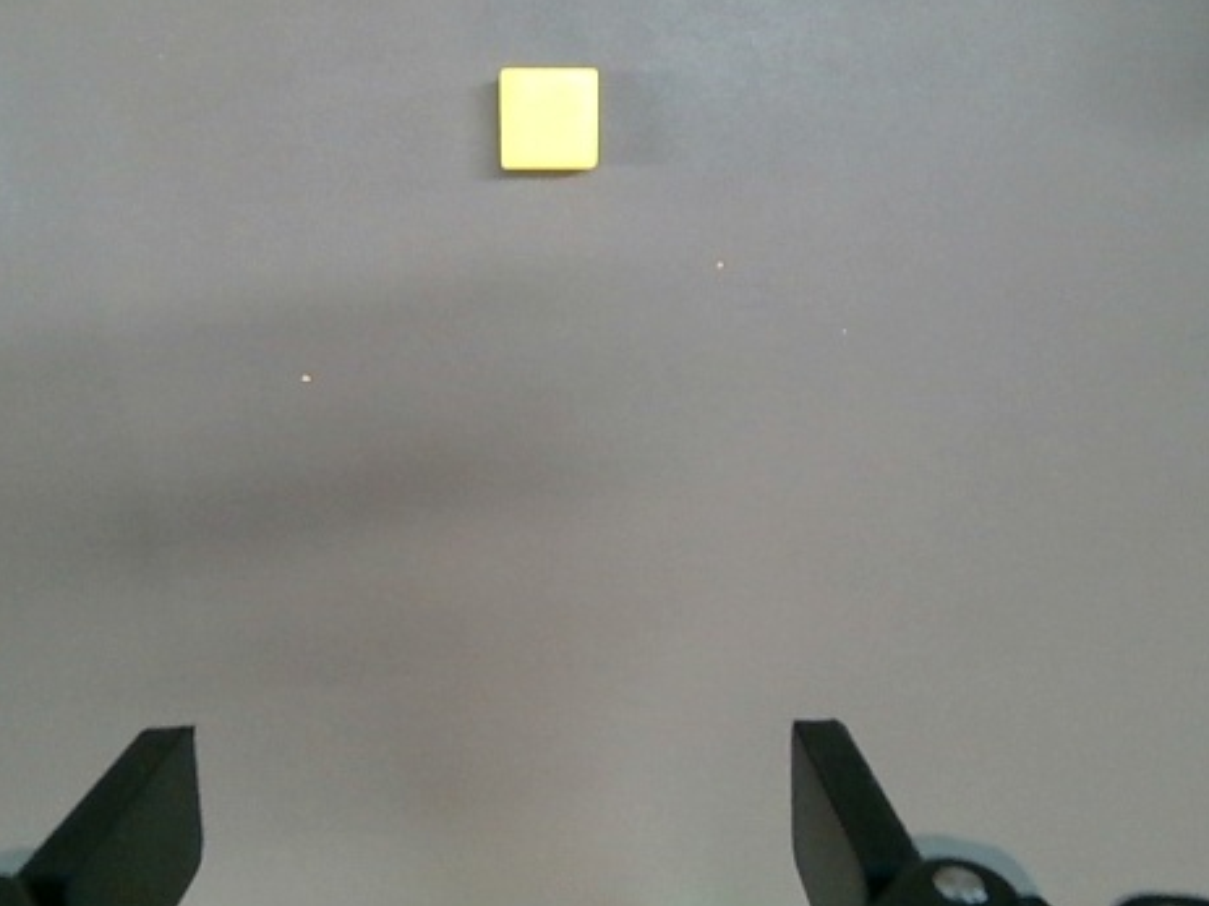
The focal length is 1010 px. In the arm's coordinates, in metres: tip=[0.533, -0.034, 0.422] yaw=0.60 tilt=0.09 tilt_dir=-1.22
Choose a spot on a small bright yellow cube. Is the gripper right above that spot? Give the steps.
Small bright yellow cube: at (547, 103)
Where the gripper would land: (553, 327)
Gap right in the image ~ 0.000 m
Gap up in the image ~ 0.121 m
Image right, in the arm's axes = (cos(yaw), sin(yaw)) = (cos(0.60), sin(0.60)) = (0.825, 0.565)
Image up, in the arm's axes = (-sin(yaw), cos(yaw)) = (-0.565, 0.825)
Move = gap right * image right + gap up * image up = 0.000 * (0.825, 0.565) + 0.121 * (-0.565, 0.825) = (-0.068, 0.100) m
Goal = tip + move = (0.533, -0.034) + (-0.068, 0.100) = (0.465, 0.066) m
Length of the move = sqrt((-0.068)**2 + 0.100**2) = 0.121 m
Lined up (within 0.02 m)? 0.121 >= 0.02, so no
